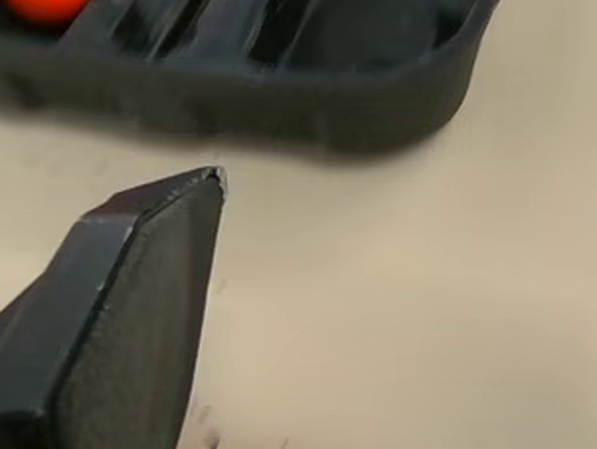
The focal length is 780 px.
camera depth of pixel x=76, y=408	7 centimetres
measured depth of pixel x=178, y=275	9 centimetres
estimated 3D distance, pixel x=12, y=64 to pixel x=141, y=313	12 centimetres
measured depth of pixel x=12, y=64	18 centimetres
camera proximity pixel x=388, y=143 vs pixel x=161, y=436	pixel x=161, y=436
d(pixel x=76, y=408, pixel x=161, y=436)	2 centimetres
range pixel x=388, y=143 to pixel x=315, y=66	3 centimetres
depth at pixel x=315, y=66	19 centimetres
